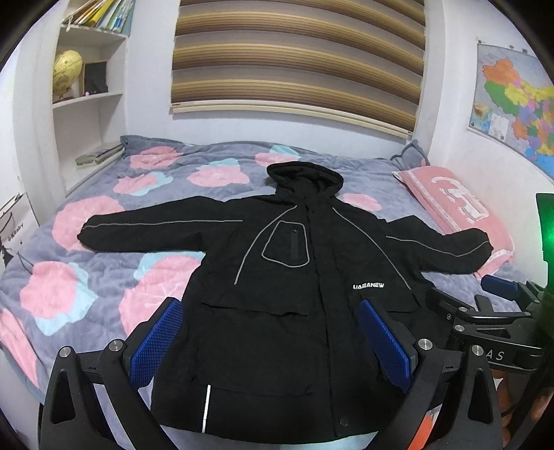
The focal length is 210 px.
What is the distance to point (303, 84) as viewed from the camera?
0.855 meters

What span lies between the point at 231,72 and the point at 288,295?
3.336 ft

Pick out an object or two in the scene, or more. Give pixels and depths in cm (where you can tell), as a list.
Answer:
- large black hooded jacket (287,284): 40.8 cm
- map (512,111)
- bed (69,263)

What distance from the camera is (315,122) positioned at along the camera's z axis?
1003 mm

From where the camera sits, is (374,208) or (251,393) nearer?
(251,393)

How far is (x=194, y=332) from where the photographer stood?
0.964 ft

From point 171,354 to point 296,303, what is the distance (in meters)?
0.228

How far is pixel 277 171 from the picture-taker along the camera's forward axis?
761 mm

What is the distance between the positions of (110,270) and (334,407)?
511 millimetres

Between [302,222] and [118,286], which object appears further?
[302,222]

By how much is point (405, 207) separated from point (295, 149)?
2.052 feet

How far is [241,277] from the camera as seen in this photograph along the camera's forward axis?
409 mm

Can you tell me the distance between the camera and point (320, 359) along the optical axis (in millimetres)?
282

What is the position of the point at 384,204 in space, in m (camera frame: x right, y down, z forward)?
(0.440, -0.130, 0.768)

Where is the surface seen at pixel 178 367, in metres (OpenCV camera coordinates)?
(-0.132, 0.180, 0.236)

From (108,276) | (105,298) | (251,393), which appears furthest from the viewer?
(108,276)

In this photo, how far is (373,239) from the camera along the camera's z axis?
1.816 ft

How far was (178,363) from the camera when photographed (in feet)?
0.791
